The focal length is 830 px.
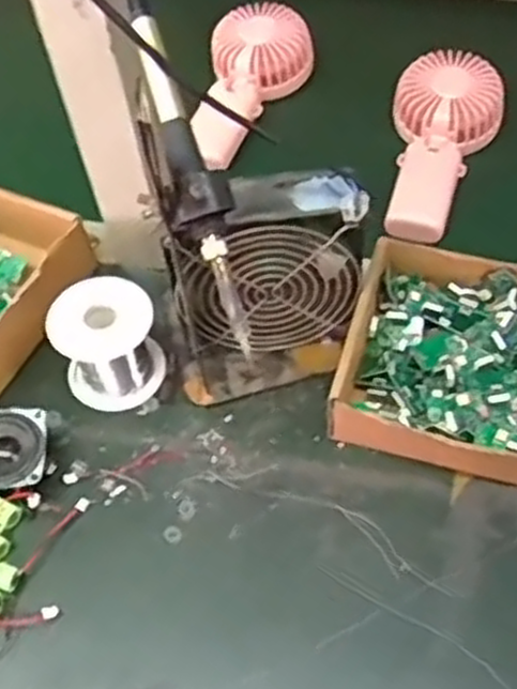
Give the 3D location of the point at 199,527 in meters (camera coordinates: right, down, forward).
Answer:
(-0.036, 0.112, 0.506)

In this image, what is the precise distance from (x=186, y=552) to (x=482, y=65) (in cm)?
44.7

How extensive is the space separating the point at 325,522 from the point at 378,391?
0.09m

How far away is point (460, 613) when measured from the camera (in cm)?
46.3

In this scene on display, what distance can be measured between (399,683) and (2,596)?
0.23m

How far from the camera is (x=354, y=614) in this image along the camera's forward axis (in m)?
0.47

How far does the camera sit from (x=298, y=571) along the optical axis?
1.594ft

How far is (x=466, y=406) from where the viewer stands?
50.2 cm

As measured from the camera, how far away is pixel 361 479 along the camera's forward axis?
51.6 centimetres

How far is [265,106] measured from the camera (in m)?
0.72

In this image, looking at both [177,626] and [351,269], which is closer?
[177,626]

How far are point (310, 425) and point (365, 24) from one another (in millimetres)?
436

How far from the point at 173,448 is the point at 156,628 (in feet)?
0.38

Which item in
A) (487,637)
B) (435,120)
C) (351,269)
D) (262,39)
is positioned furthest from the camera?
(262,39)

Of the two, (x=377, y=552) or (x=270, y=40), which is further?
(x=270, y=40)

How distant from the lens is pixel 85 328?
1.725 ft

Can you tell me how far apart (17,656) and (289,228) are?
11.37 inches

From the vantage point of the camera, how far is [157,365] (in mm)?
571

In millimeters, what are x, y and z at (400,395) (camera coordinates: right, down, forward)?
(92, 33, 533)

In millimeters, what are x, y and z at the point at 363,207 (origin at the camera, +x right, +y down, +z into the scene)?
(61, -79, 479)

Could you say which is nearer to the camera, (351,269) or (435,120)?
(351,269)

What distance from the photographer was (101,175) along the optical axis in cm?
54.9

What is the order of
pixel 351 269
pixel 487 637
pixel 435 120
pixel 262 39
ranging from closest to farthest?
1. pixel 487 637
2. pixel 351 269
3. pixel 435 120
4. pixel 262 39
